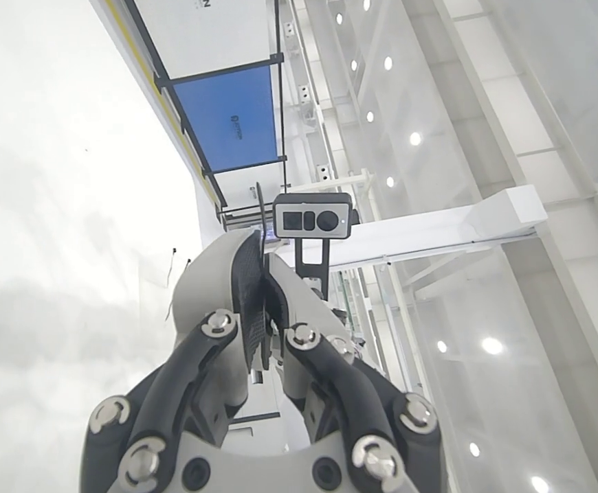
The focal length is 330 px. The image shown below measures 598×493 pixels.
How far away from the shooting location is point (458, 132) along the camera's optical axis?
434.8cm

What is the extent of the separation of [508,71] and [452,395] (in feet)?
14.211

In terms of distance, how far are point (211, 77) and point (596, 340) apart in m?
3.672

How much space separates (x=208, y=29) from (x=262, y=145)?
1106mm

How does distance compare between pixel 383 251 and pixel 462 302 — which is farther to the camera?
pixel 462 302

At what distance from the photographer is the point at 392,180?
18.003ft

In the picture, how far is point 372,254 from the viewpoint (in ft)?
12.339

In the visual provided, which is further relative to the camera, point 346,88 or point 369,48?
point 346,88

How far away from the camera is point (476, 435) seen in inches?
175.21

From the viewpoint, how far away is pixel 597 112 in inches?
128.02

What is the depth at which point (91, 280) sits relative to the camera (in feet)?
0.908

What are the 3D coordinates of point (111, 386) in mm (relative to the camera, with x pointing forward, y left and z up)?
(280, 183, -137)

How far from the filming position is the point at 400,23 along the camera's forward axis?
185.07 inches

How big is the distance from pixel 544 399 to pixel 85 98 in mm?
4466

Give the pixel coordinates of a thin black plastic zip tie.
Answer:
(261, 202)

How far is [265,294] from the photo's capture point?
0.129m

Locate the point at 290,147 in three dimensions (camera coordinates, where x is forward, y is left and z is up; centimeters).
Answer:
(550.6, 16.4, 174.6)

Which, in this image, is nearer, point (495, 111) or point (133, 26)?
point (133, 26)
